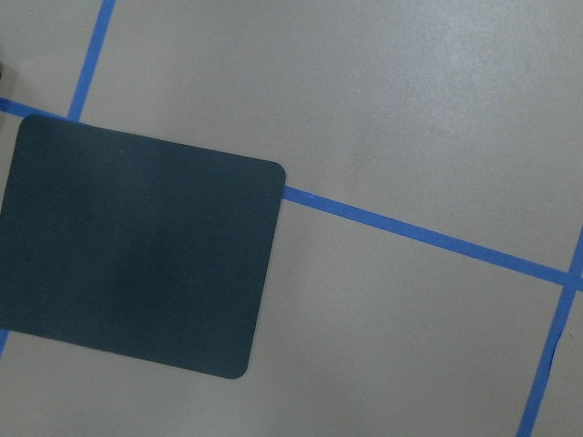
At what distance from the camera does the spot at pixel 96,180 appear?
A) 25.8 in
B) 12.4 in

B

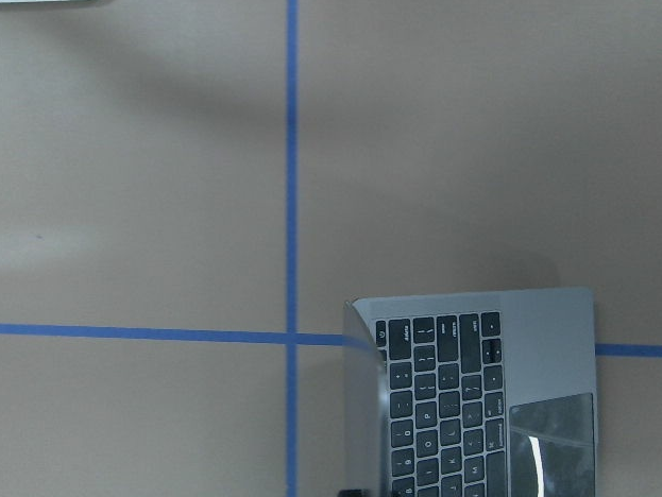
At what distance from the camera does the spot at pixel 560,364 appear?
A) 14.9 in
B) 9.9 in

A

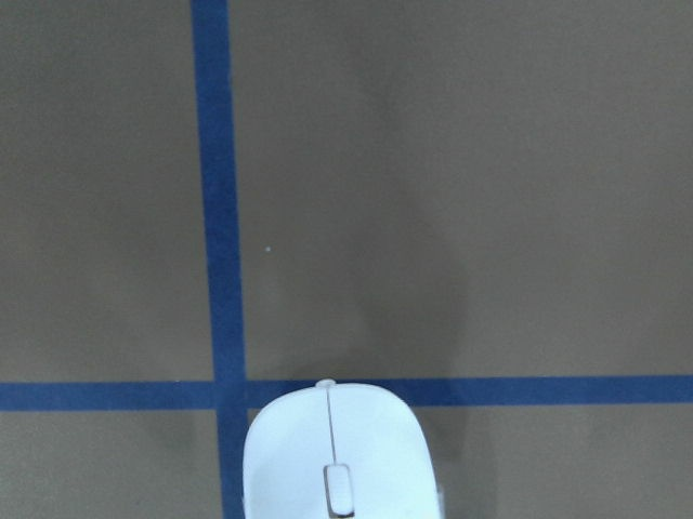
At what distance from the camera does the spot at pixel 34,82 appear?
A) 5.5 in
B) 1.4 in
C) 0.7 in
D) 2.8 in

A

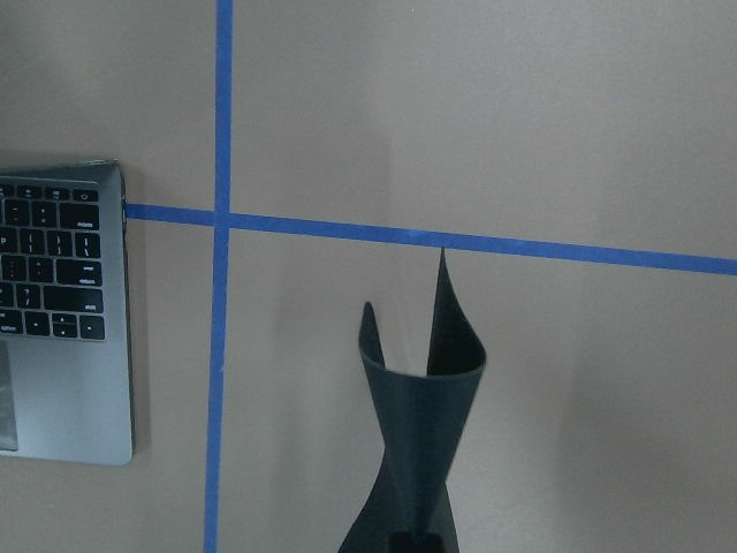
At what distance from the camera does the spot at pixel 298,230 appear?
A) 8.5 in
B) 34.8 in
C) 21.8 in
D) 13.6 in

D

